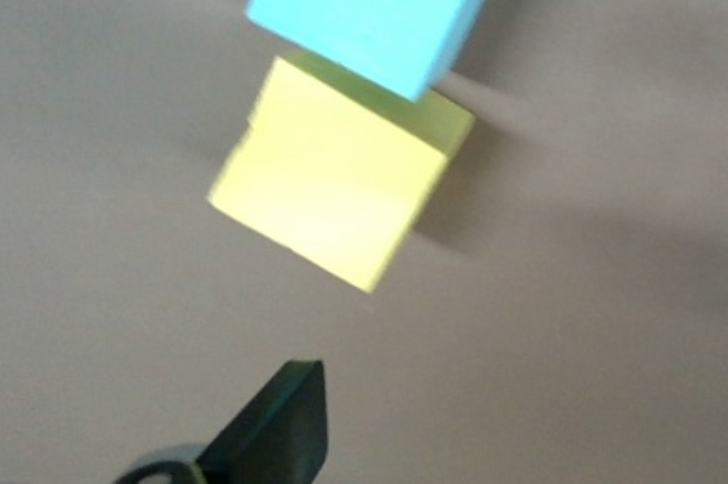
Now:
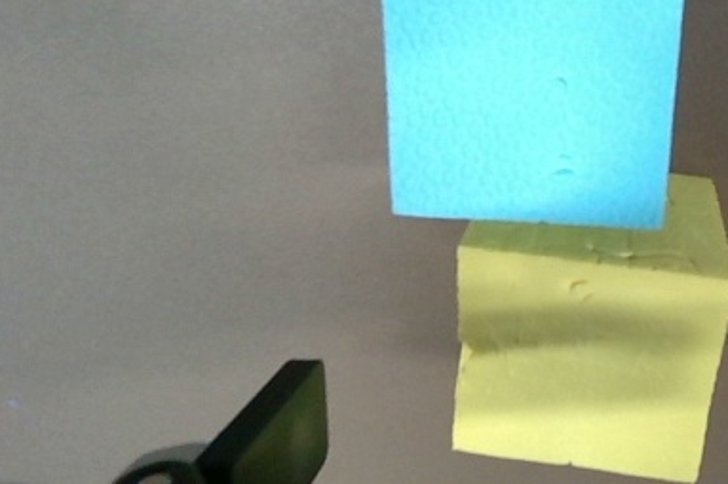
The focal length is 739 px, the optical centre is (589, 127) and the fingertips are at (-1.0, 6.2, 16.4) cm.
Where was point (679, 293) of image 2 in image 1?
[406, 148]
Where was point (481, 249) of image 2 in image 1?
[293, 66]
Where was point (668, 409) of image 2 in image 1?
[368, 230]
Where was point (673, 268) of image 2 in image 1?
[410, 132]
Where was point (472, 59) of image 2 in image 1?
out of view
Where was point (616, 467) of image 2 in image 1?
[320, 261]
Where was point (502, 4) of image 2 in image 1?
out of view
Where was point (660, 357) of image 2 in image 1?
[376, 188]
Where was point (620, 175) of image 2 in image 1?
[402, 54]
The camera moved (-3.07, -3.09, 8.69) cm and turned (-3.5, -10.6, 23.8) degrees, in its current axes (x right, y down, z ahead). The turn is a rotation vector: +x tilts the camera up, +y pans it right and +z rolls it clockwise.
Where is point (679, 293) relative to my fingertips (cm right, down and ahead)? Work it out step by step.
In image 1: (406, 148)
Lens distortion: small
Corrected for the turn = (406, 148) rotated by (3.5, 10.6, -23.8) degrees = (557, 146)
Parallax in y = 146 - 293 = -147 px
Pixels from centre = 146 - 127 = 19 px
Depth = (focal length × move down - pixels from centre × move ahead) / parallax = (739 × (-3.09) - 19 × 8.69) / (-147) = (-2283.51 - 165.11) / (-147) = -2448.62 / (-147) = 16.7 cm
Right of the camera = (x - centre x) × depth / focal length = (679 - 589) × 16.7 / 739 = 2.0 cm
Down from the camera = (y - centre y) × depth / focal length = (293 - 127) × 16.7 / 739 = 3.8 cm
From the fingertips = (right, down, depth) - fingertips = (2.0, 3.8, 16.7) - (-1.0, 6.2, 16.4) = (3.0, -2.4, 0.3) cm
Is that point where the fingertips would close? no
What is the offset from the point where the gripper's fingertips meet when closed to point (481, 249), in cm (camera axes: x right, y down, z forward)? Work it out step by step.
In image 1: (293, 66)
Lens distortion: small
Corrected for the turn = (293, 66) rotated by (3.5, 10.6, -23.8) degrees = (430, 117)
Parallax in y = 117 - 249 = -132 px
Pixels from centre = 117 - 127 = -10 px
Depth = (focal length × move down - pixels from centre × move ahead) / parallax = (739 × (-3.09) - (-10) × 8.69) / (-132) = (-2283.51 - (-86.9)) / (-132) = -2196.61 / (-132) = 16.6 cm
Right of the camera = (x - centre x) × depth / focal length = (481 - 589) × 16.6 / 739 = -2.4 cm
Down from the camera = (y - centre y) × depth / focal length = (249 - 127) × 16.6 / 739 = 2.7 cm
From the fingertips = (right, down, depth) - fingertips = (-2.4, 2.7, 16.6) - (-1.0, 6.2, 16.4) = (-1.4, -3.5, 0.2) cm
Is that point where the fingertips would close? no
